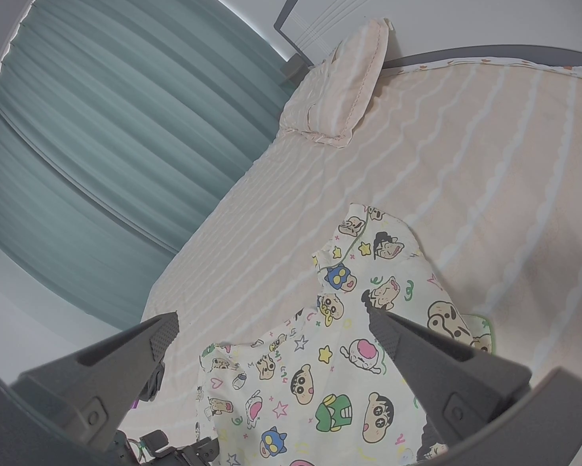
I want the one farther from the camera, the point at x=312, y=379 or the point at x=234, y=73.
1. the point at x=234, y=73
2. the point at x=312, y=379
1. the point at x=234, y=73
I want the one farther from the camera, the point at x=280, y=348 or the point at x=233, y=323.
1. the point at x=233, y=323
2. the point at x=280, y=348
1. the point at x=233, y=323
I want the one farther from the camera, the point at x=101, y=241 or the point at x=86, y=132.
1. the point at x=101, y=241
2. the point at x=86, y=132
1. the point at x=101, y=241
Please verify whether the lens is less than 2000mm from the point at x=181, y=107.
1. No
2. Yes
2. Yes
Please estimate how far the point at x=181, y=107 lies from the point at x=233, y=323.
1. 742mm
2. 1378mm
2. 1378mm
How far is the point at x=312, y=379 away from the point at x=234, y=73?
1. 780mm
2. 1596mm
2. 1596mm
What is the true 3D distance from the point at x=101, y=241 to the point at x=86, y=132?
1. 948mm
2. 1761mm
1. 948mm
